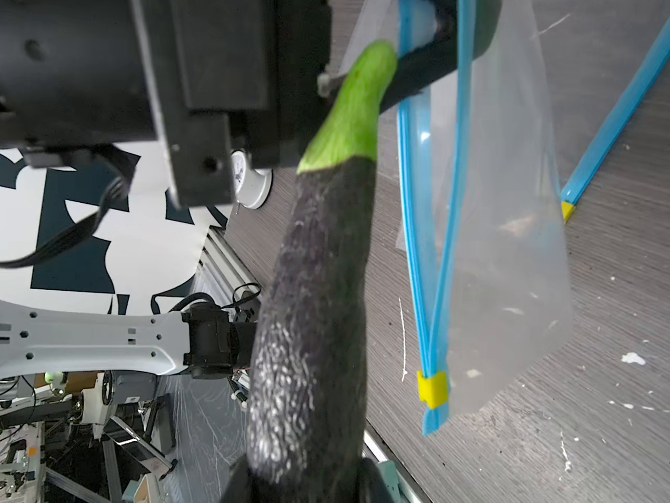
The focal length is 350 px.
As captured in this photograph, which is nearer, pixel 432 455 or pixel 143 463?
pixel 432 455

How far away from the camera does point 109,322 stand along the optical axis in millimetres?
352

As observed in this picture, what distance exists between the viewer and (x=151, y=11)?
0.060 m

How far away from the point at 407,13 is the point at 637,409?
0.263 metres

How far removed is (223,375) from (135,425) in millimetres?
495

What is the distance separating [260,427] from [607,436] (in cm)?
26.8

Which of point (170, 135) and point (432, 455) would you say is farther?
point (432, 455)

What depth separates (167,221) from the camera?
0.694m

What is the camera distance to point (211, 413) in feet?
2.126

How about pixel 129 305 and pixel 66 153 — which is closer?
pixel 66 153

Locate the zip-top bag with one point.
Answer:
(500, 216)

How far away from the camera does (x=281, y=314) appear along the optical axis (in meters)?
0.081

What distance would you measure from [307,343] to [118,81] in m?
0.072

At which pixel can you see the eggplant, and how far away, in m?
[315,310], 0.079 m

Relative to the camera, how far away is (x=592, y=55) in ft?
0.917

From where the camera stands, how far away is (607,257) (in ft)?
0.842

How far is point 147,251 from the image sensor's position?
693 millimetres

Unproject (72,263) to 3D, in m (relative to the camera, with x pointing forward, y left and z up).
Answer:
(0.621, 0.490, -0.021)

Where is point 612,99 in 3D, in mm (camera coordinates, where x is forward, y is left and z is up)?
(267, -191, 97)
